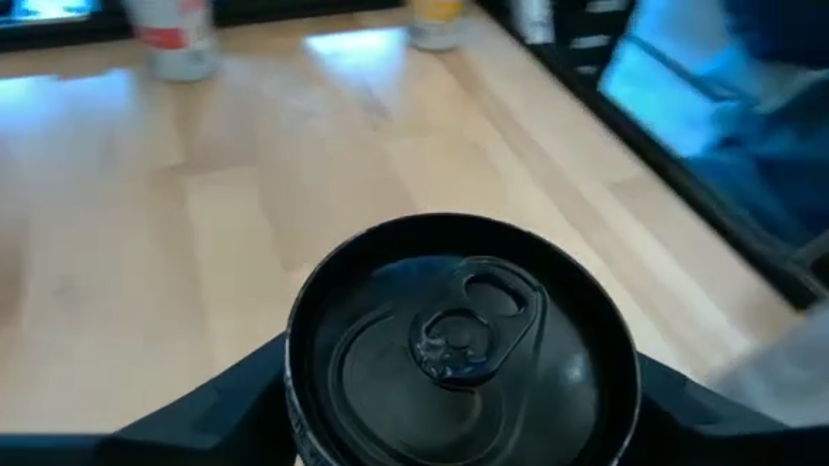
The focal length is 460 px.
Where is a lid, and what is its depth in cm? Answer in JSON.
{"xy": [459, 408], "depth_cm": 6.6}
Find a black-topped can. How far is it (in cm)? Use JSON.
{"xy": [462, 363], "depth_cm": 6.8}
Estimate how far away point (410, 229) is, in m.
0.083
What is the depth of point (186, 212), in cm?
29.8
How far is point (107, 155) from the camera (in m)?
0.327
